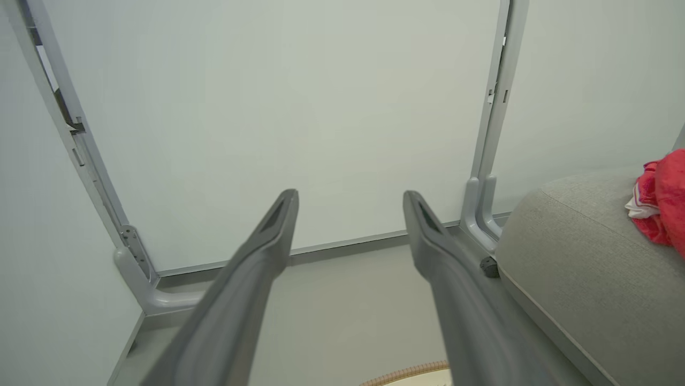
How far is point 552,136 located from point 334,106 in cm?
71.7

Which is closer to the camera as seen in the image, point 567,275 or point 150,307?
point 567,275

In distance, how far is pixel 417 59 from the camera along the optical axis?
2.059 feet

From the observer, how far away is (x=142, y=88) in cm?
52.0

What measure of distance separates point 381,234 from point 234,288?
31.05 inches

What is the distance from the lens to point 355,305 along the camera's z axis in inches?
27.01

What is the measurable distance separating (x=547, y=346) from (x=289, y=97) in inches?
31.80

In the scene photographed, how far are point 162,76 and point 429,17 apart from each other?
0.59 m

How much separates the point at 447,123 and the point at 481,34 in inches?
8.93

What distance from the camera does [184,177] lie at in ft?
2.02

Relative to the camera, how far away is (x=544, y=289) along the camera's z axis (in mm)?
516

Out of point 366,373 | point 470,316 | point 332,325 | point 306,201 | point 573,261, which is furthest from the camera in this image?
point 306,201

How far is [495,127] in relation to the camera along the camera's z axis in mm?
764

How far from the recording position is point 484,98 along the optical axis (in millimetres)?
714

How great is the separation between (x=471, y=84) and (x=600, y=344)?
0.61 metres

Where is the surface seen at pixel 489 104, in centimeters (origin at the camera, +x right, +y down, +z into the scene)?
(41.3, -22.8, 72.8)

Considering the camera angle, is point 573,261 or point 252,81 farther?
point 252,81

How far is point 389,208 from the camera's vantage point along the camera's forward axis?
2.600 ft

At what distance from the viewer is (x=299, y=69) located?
1.892ft

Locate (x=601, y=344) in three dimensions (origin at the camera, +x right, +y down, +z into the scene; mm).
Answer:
(434, 266, 412)

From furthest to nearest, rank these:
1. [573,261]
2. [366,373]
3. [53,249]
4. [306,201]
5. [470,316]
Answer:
[306,201] → [366,373] → [573,261] → [53,249] → [470,316]

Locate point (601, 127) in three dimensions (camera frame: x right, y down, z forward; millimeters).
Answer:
(882, -197, 854)

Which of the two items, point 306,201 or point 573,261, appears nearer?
point 573,261
